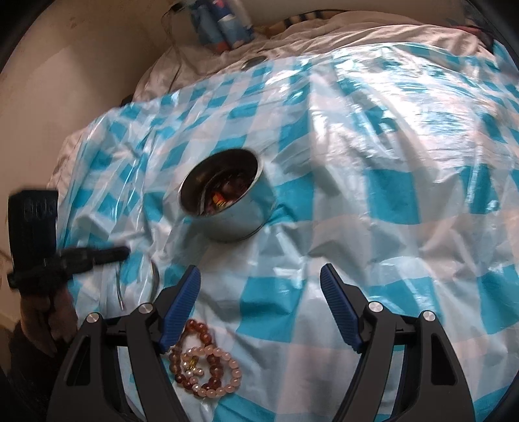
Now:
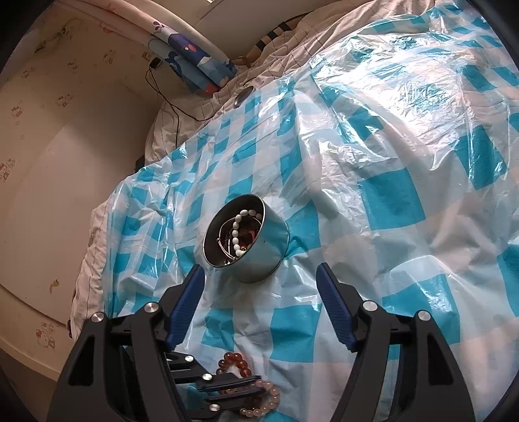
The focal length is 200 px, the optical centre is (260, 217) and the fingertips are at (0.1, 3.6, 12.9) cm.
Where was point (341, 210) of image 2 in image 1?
[343, 189]
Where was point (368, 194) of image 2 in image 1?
[371, 183]
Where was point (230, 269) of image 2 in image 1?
[203, 223]
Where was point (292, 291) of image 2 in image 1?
[271, 261]
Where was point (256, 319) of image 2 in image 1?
[224, 285]
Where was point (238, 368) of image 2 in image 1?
[201, 342]
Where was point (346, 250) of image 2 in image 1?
[342, 229]
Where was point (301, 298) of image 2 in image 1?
[281, 270]
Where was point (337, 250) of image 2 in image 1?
[331, 226]
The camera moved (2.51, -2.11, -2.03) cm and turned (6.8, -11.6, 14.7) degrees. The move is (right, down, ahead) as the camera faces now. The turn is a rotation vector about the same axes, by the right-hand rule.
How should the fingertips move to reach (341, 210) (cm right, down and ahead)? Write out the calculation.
Same point in image 1: (343, 189)
Lens distortion: small
Without the rotation = (343, 189) rotated by (-6.8, 11.6, -14.7) degrees = (385, 184)
Parallax in x = 385 - 341 = 44 px
Pixels from centre = 385 - 260 = 125 px
Depth = (focal length * move right - pixels from centre * move ahead) / parallax = (200 * 2.51 - 125 * (-2.03)) / 44 = (502 - (-253.75)) / 44 = 755.75 / 44 = 17.2 cm
Right of the camera: about 7.4 cm
Down from the camera: about -0.7 cm
Offset = (right, down, depth) - fingertips = (7.4, -0.7, 17.2) - (0.1, 3.6, 12.9) = (7.3, -4.3, 4.3) cm
Between the fingers? no
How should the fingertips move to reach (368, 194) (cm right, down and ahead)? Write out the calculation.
Same point in image 1: (371, 183)
Lens distortion: large, but it has little effect on this depth
Without the rotation = (371, 183) rotated by (-6.8, 11.6, -14.7) degrees = (416, 168)
Parallax in x = 416 - 368 = 48 px
Pixels from centre = 416 - 260 = 156 px
Depth = (focal length * move right - pixels from centre * move ahead) / parallax = (200 * 2.51 - 156 * (-2.03)) / 48 = (502 - (-316.68)) / 48 = 818.68 / 48 = 17.1 cm
Right of the camera: about 10.3 cm
Down from the camera: about -2.2 cm
Offset = (right, down, depth) - fingertips = (10.3, -2.2, 17.1) - (0.1, 3.6, 12.9) = (10.2, -5.8, 4.2) cm
Between the fingers? no
